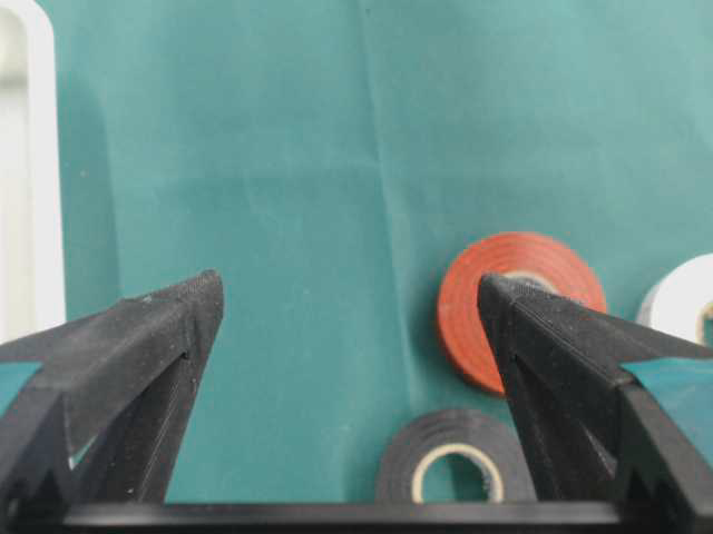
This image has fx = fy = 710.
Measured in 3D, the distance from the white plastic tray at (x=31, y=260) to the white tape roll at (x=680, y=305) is 0.298 m.
